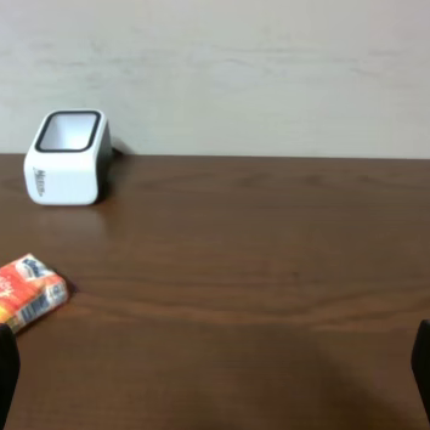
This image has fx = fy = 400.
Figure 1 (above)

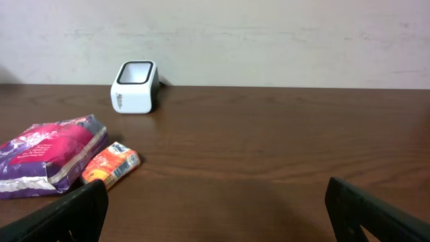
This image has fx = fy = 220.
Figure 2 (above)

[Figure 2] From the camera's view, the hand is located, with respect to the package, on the right.
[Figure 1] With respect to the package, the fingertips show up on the right side of the frame.
